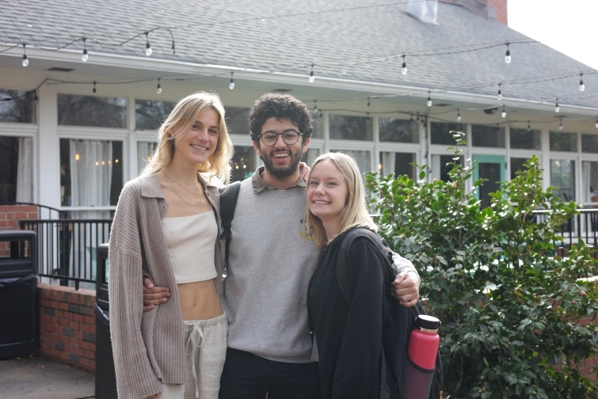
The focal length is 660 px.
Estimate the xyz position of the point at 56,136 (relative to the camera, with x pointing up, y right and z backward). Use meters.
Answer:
(0.89, -3.41, -9.35)

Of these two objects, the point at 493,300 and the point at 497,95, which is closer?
the point at 493,300

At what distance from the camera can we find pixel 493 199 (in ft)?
15.3

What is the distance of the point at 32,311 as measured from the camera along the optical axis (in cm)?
723

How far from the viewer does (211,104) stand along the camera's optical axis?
300 cm

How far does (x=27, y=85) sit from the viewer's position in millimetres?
9099

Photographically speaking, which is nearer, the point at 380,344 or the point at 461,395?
the point at 380,344

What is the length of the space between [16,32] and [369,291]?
24.4ft

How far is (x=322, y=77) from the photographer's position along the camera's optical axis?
33.4 ft

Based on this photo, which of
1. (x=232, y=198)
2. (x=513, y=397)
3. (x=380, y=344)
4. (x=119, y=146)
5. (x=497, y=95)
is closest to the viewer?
(x=380, y=344)

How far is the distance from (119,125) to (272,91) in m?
2.53

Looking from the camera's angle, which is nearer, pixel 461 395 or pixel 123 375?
pixel 123 375

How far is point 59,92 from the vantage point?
933 centimetres

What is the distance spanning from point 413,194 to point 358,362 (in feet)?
7.34

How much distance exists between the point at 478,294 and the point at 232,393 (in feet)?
6.88

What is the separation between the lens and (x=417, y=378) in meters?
2.69

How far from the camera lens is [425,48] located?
1394 cm

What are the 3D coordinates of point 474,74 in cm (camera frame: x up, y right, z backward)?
(250, 351, -1331)

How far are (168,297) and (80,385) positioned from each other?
3.85 meters

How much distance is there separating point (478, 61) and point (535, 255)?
428 inches

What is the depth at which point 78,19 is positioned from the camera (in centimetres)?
962

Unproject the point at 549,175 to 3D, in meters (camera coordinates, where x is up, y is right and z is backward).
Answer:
(0.56, 5.79, -15.33)

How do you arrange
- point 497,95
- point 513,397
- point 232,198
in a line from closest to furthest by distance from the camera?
point 232,198, point 513,397, point 497,95
